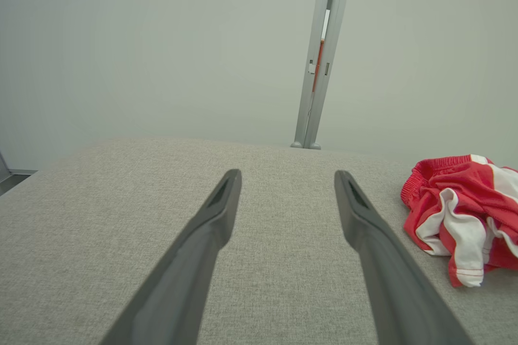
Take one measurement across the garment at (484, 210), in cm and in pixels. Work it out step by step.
Real size ~ 12.6 cm
Edges: (474, 155), (496, 267)
Apparent size = sqrt((496 - 474)**2 + (267 - 155)**2) = 114 px
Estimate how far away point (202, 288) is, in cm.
6.7
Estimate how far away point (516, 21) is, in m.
0.656
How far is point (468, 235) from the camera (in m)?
0.219
